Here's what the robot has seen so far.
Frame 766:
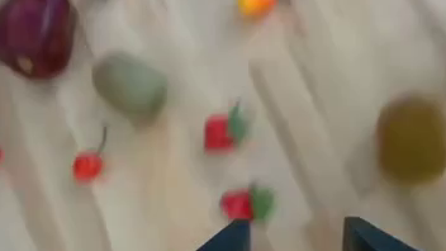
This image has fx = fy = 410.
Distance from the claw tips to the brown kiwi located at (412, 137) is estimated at 0.236 m.
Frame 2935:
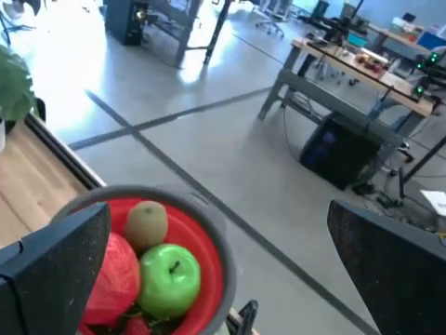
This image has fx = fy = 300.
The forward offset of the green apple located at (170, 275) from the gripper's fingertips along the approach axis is 0.156 m.
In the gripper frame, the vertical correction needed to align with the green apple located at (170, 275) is 0.161 m down.
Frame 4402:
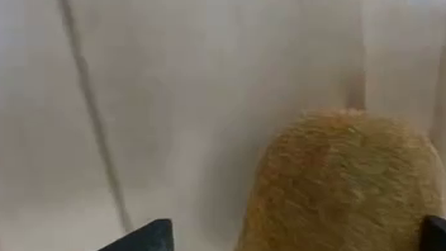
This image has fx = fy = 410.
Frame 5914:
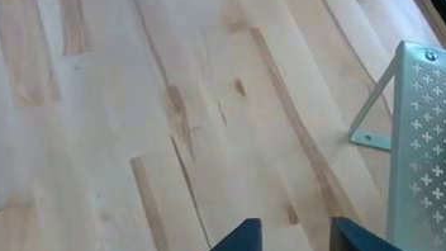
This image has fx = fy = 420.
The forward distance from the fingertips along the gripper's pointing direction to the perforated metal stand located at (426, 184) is 0.153 m.
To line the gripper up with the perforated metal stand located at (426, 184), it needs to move 0.094 m to the right.
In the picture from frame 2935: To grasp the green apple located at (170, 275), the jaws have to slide left.
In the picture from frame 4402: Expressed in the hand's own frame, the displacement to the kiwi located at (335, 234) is 0.006 m to the right, 0.005 m up and 0.007 m back.
